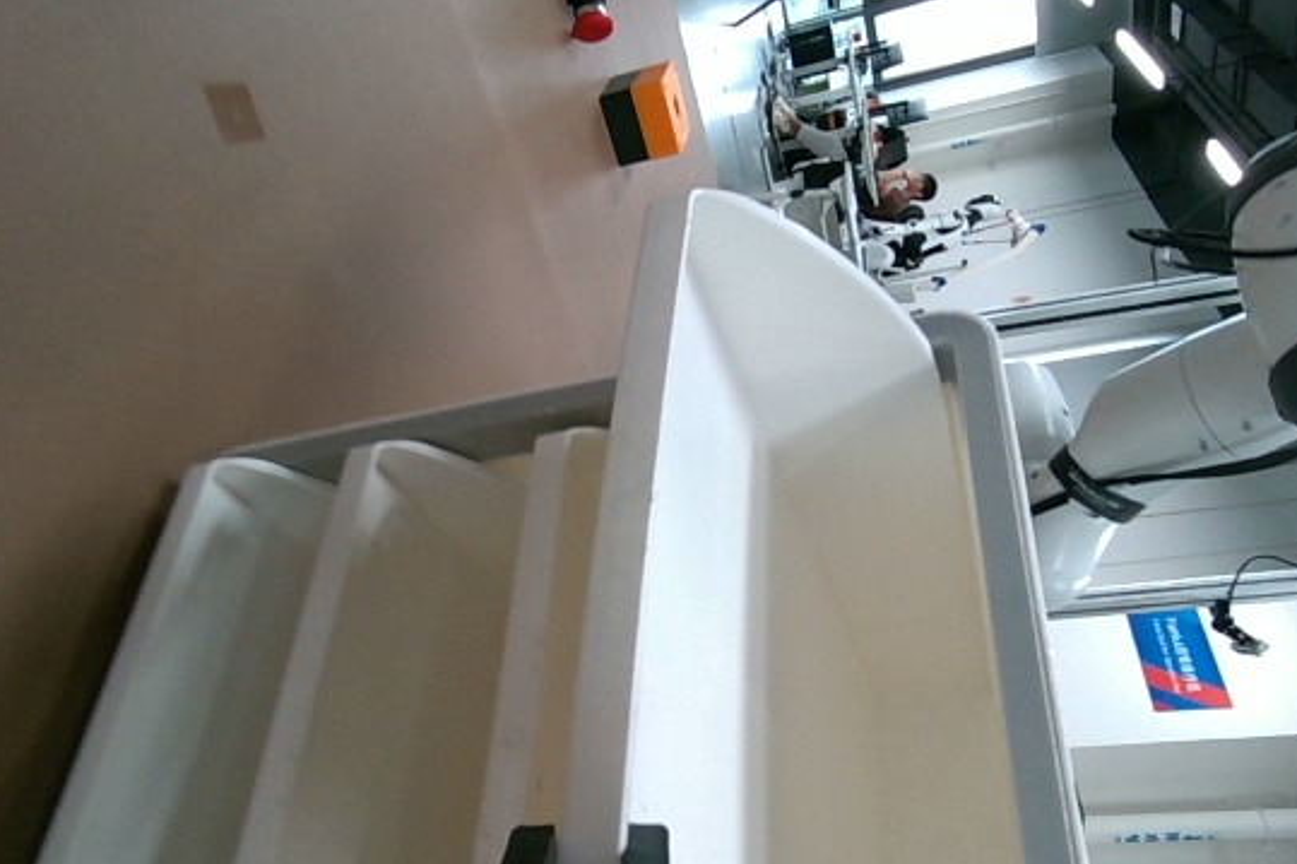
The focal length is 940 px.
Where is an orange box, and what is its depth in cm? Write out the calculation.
Position in the image: (643, 102)
Endpoints: (607, 126), (683, 104)
Size in the image = sqrt((683 - 607)^2 + (126 - 104)^2) = 79 px
Physical size ≈ 7.7 cm
Distance = focal length * physical size / size in the image = 940 * 7.7 / 79 = 91.6 cm
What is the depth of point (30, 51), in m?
0.30
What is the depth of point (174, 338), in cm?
34.8
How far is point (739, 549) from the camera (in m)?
0.26
